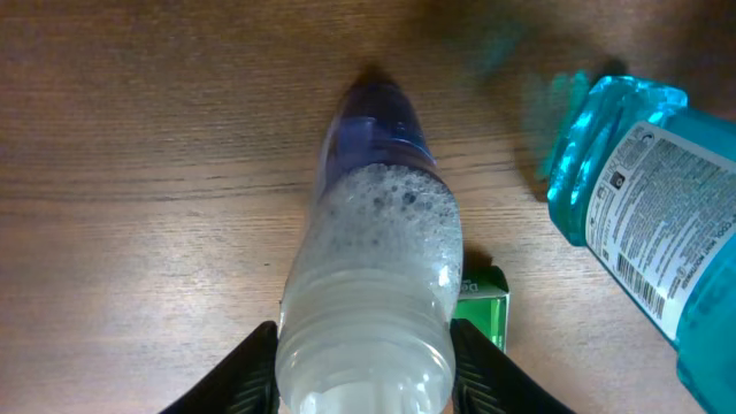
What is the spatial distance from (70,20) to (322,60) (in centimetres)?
10.7

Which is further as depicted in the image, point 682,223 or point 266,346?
point 682,223

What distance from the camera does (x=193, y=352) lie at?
0.265m

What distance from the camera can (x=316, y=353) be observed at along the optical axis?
2.94 inches

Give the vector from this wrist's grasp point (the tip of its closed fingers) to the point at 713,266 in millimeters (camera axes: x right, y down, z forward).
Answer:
(96, -17, 7)

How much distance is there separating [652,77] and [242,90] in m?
0.188

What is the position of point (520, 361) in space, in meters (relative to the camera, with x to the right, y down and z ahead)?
(0.110, 0.112, 0.270)

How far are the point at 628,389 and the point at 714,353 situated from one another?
0.783ft

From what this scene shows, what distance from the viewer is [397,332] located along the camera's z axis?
76mm

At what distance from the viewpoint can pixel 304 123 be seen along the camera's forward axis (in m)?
0.180

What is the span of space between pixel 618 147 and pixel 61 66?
24.0 cm

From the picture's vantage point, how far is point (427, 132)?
7.16 inches

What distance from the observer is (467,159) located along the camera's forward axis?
0.189 metres

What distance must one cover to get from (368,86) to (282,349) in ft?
0.408

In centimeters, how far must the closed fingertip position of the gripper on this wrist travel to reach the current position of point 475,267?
14.4

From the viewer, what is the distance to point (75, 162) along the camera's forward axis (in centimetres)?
19.0

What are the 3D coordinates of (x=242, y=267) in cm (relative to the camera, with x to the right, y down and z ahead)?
(-7.7, 3.6, 22.5)

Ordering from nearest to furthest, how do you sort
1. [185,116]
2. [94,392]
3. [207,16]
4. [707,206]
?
[707,206] → [207,16] → [185,116] → [94,392]

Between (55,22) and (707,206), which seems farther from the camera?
(55,22)

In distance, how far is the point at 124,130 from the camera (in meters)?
0.182

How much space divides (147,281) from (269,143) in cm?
12.7

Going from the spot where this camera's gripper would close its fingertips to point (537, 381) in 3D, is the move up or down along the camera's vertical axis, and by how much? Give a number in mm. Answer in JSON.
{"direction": "down", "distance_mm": 98}

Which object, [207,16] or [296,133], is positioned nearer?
[207,16]

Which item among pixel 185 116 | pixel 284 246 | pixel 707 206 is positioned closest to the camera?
pixel 707 206

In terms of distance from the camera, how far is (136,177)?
19.5 centimetres

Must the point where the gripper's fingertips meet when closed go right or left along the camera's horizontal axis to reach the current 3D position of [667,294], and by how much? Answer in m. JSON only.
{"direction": "right", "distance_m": 0.094}

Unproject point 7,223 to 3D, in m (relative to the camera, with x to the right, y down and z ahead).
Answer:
(-0.205, 0.009, 0.210)
